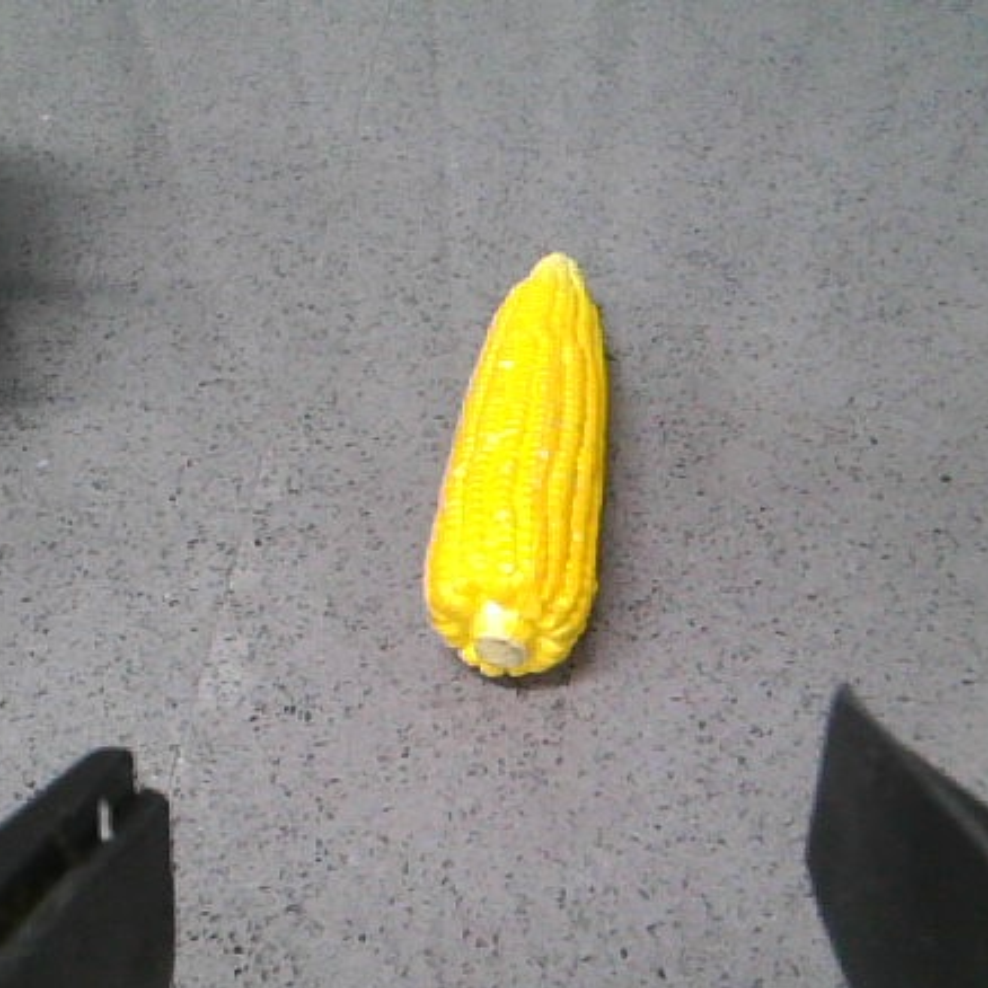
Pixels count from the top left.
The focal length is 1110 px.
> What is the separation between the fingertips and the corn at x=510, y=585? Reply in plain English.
Measured from the fingertips, the corn is 189 mm away.
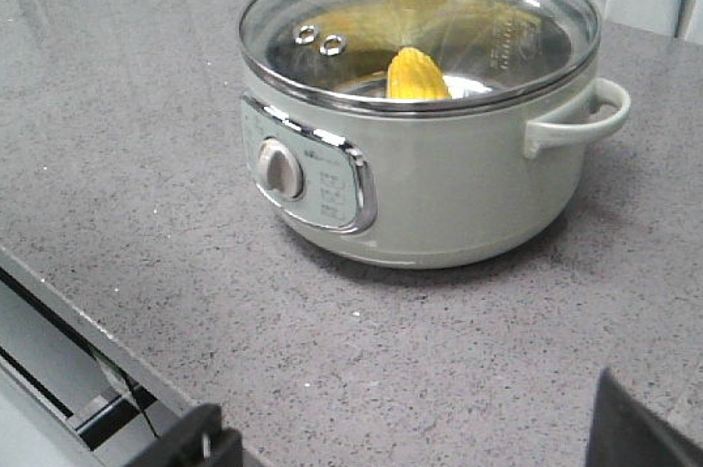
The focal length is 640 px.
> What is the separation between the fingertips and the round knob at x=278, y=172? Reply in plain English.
Measured from the fingertips, the round knob at x=278, y=172 is 306 mm away.
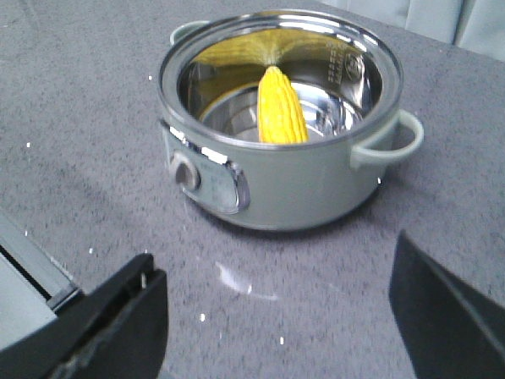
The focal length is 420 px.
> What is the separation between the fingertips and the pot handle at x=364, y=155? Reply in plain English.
Measured from the fingertips, the pot handle at x=364, y=155 is 243 mm away.
